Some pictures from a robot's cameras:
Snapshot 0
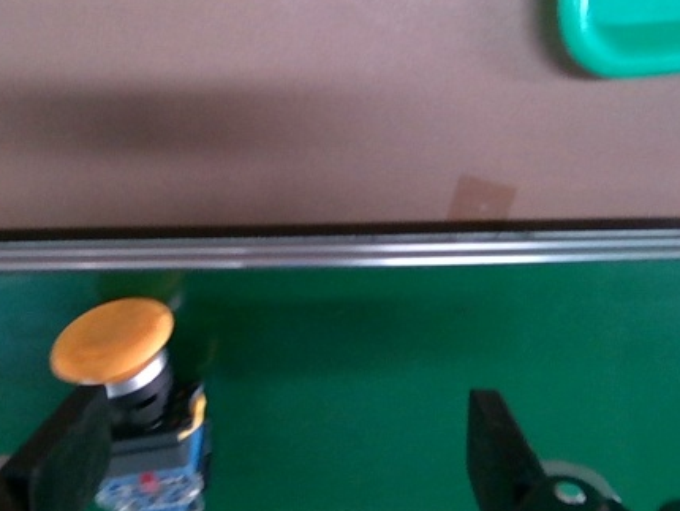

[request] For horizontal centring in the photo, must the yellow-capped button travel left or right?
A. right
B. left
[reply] A. right
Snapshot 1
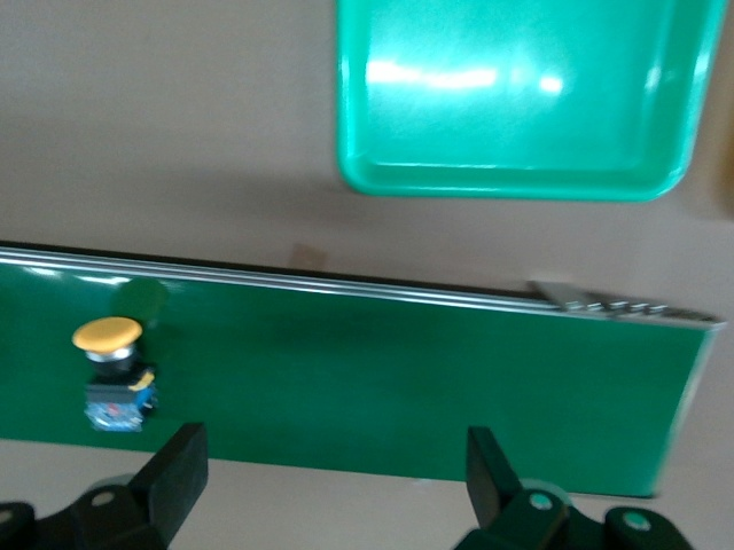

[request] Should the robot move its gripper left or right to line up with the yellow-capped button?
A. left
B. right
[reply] A. left
